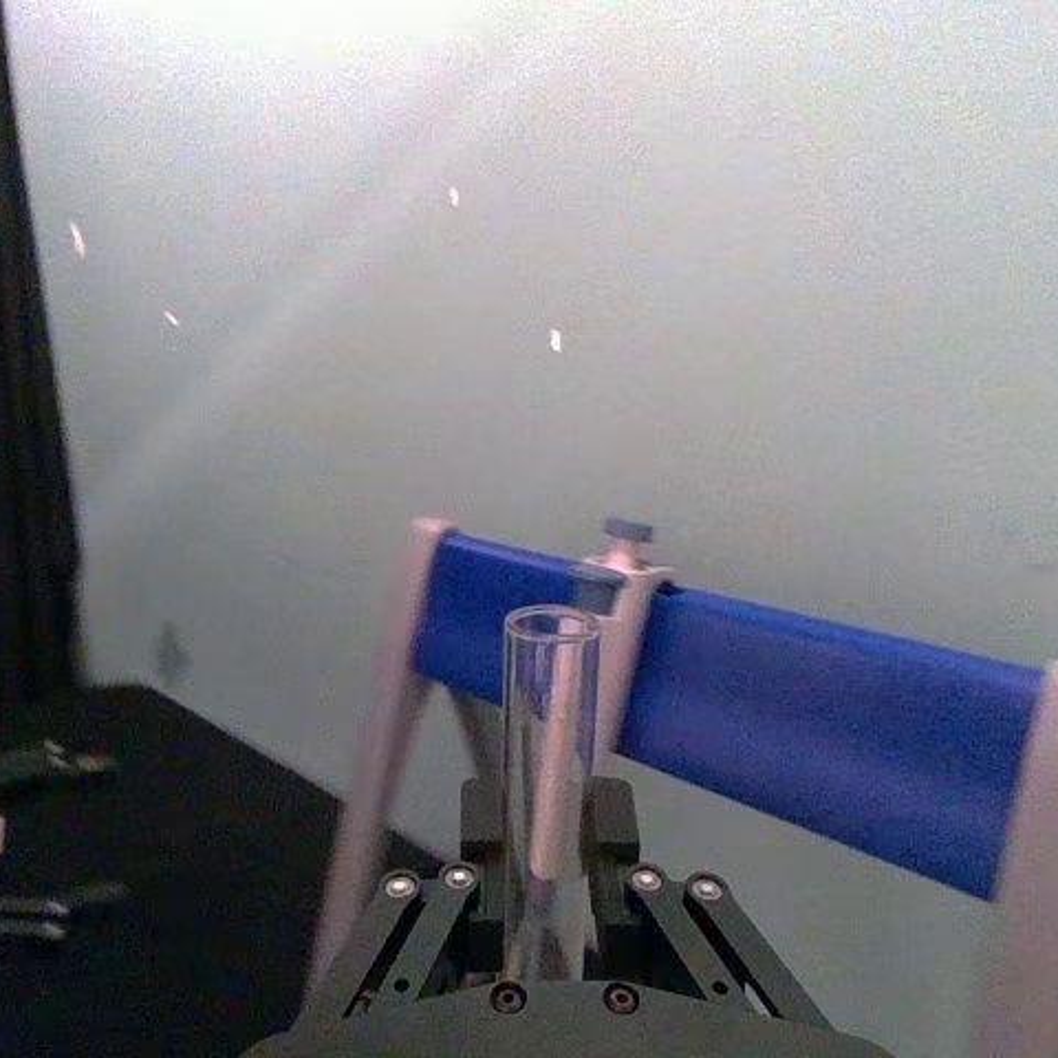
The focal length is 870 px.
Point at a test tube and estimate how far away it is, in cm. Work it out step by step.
Position in the image: (563, 684)
Edge pixels: (502, 791), (586, 795)
Size in pixels = sqrt((586 - 502)^2 + (795 - 791)^2) = 84 px
Real size: about 1.4 cm
Distance from the camera = focal length * real size / size in pixels = 870 * 1.4 / 84 = 14.5 cm
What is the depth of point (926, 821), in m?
0.261
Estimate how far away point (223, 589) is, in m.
0.773
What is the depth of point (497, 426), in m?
0.525
